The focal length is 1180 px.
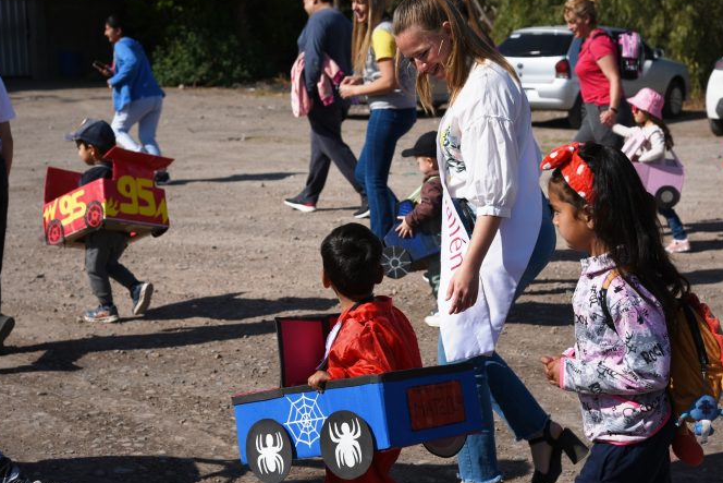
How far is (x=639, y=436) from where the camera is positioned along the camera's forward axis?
347 cm

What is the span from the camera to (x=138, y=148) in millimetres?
13350

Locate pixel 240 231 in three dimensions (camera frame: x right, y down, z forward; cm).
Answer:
(-106, -9, 1033)

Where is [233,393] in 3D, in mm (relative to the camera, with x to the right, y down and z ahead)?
(-651, 770, 6032)

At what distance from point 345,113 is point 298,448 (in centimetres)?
728

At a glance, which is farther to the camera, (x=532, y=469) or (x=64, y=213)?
(x=64, y=213)

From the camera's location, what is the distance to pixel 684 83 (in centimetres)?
2110

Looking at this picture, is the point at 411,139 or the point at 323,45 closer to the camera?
the point at 323,45

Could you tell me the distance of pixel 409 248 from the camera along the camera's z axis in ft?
22.7

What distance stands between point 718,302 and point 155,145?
7.56 metres

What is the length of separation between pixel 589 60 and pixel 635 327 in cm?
615

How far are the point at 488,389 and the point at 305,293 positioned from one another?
4.01 metres

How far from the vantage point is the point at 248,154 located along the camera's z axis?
16.1 meters

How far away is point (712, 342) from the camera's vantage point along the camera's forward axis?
11.0ft

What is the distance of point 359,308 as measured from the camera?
12.9 ft

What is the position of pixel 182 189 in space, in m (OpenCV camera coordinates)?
(-1.94, -0.57, 12.86)

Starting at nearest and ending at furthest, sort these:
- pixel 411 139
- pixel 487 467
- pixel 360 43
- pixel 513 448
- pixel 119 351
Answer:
1. pixel 487 467
2. pixel 513 448
3. pixel 119 351
4. pixel 360 43
5. pixel 411 139

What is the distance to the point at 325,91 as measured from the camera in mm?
10279

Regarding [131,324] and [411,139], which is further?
[411,139]

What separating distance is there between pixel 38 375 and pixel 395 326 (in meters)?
3.11

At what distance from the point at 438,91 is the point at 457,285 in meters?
15.9

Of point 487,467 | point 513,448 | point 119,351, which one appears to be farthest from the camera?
point 119,351

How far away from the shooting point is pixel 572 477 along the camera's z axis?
4.83 metres
